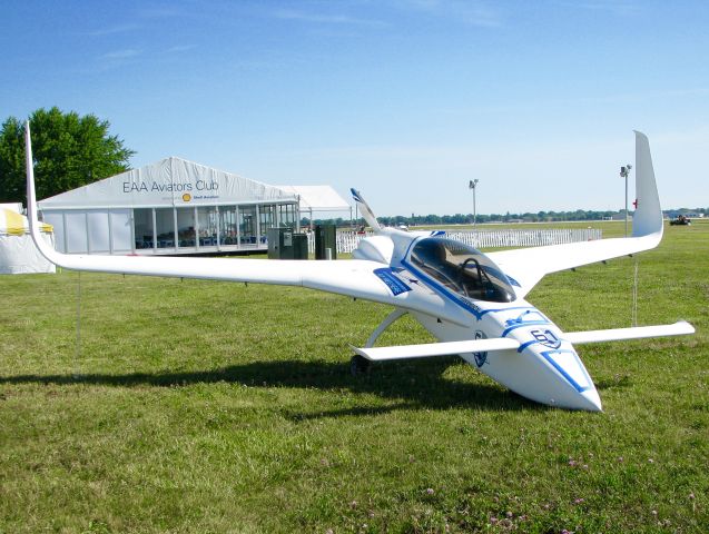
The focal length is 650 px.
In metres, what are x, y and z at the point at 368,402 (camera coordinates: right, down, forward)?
(0.17, 1.57, 7.53)

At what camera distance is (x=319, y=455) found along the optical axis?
5.78 metres

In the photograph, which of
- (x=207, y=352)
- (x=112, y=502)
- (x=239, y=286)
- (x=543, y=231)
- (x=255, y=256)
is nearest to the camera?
(x=112, y=502)

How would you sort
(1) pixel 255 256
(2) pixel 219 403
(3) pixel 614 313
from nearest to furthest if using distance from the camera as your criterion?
(2) pixel 219 403, (3) pixel 614 313, (1) pixel 255 256

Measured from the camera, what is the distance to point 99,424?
694 centimetres

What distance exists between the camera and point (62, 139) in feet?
195

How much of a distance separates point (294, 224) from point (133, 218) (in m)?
8.30

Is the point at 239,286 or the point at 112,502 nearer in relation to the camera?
the point at 112,502

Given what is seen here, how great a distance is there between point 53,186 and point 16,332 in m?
50.7

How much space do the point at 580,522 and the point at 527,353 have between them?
2522 millimetres

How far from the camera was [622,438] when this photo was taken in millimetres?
5945

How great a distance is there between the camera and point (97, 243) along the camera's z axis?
106 feet

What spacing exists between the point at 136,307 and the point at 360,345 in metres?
7.20

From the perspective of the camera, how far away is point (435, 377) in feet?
28.4

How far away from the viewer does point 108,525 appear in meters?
4.59

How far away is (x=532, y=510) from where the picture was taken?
458cm

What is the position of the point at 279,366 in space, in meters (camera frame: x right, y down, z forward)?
(-1.10, 1.47, 9.58)

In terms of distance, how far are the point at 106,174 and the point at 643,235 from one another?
2337 inches

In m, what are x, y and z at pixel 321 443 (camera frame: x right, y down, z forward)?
(-0.31, 1.66, 6.10)

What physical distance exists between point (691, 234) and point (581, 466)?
49663mm

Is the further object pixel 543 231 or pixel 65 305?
pixel 543 231

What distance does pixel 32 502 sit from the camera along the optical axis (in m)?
4.95
